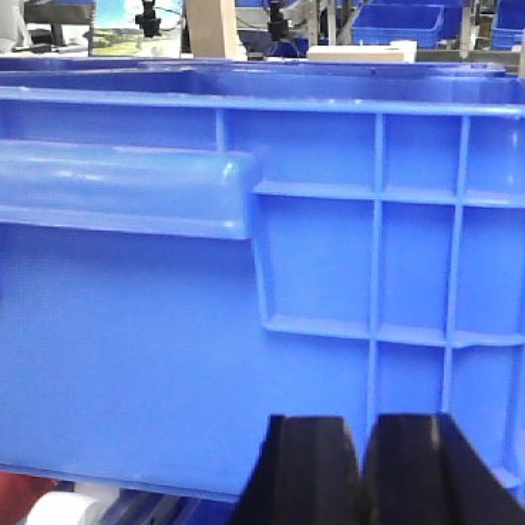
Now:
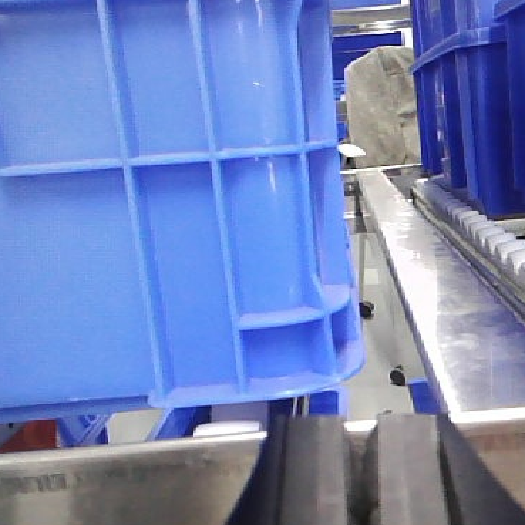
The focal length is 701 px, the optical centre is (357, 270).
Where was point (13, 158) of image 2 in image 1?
[279, 312]
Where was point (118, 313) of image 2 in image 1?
hidden
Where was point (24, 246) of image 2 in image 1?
[274, 379]
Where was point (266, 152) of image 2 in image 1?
[496, 343]
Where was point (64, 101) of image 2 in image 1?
[328, 275]
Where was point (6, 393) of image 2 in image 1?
[237, 484]
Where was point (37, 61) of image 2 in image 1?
[312, 241]
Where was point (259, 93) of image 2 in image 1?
[499, 289]
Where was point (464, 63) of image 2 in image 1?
out of view
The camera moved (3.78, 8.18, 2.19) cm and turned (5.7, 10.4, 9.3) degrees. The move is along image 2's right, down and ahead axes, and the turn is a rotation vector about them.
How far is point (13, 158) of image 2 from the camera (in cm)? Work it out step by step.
In image 1: (279, 312)
Lens distortion: small
With the camera's turn undone = (279, 312) rotated by (-5.7, -10.4, -9.3) degrees = (159, 409)
Disparity in y = 409 - 158 = 251 px
Pixels from centre = 409 - 270 = 139 px
Depth = (focal length * move down - pixels from centre * move ahead) / disparity = (701 * 8.18 - 139 * 2.19) / 251 = (5734.18 - 304.41) / 251 = 5429.77 / 251 = 21.6 cm
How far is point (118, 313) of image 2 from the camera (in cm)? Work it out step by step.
In image 1: hidden, so can't triangulate
Depth ~ 23.1 cm
